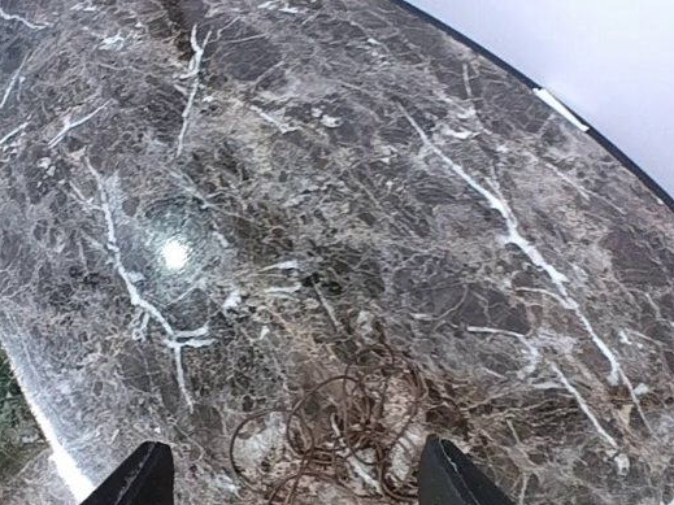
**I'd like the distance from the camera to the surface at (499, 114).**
36.1 centimetres

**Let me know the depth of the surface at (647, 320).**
29.3 centimetres

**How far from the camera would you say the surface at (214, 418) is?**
26.0 centimetres

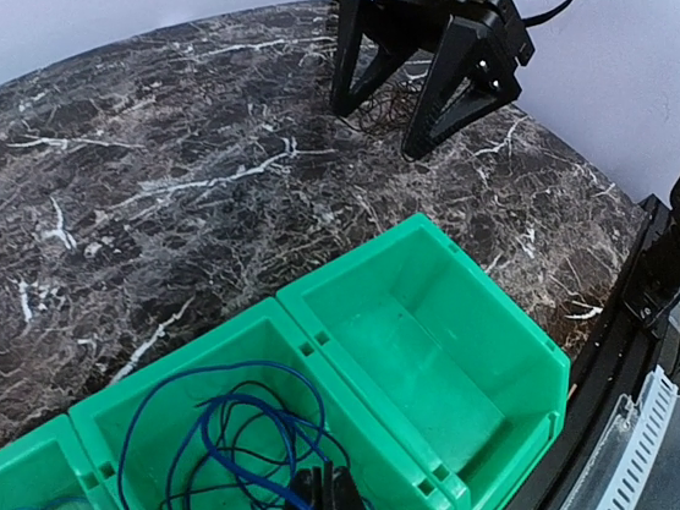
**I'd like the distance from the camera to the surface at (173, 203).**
34.2 centimetres

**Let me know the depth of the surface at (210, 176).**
37.0 centimetres

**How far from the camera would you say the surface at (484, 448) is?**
26.2 centimetres

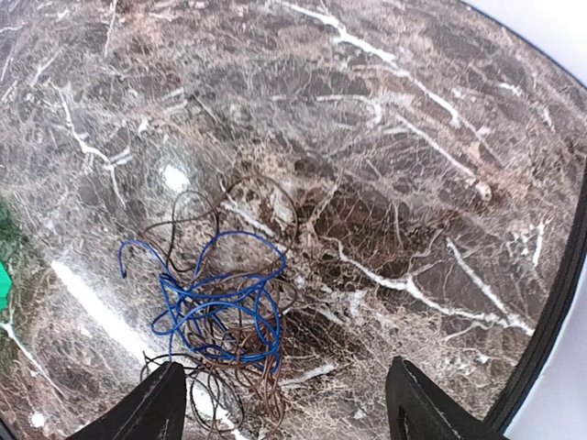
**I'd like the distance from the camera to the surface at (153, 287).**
23.1 centimetres

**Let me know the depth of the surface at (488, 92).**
24.0 centimetres

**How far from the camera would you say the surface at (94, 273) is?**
23.8 centimetres

